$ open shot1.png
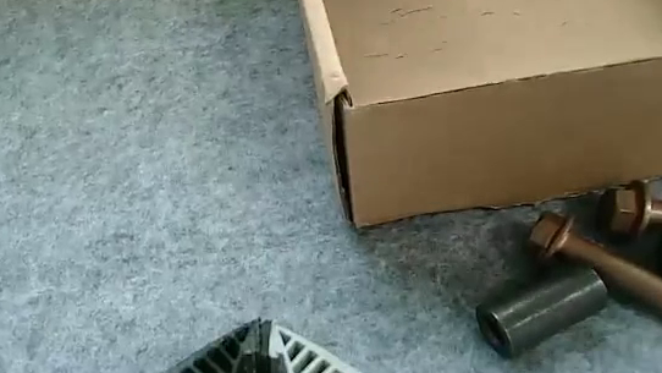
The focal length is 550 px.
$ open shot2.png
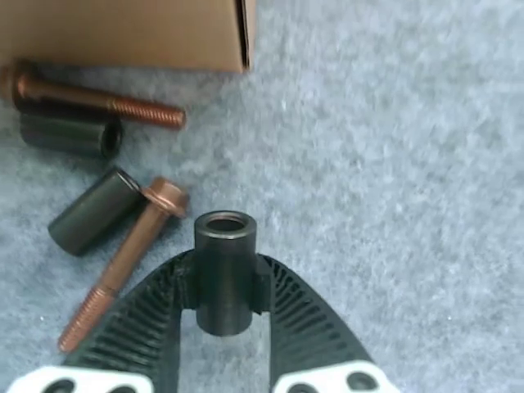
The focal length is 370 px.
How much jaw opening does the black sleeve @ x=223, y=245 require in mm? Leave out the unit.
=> 17
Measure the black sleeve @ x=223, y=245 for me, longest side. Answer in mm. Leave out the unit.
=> 38
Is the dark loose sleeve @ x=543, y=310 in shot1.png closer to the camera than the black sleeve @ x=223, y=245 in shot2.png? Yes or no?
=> No.
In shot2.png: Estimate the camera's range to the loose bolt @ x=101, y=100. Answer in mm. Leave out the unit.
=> 150
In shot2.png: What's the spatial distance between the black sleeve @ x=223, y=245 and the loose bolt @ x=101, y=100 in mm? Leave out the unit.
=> 89
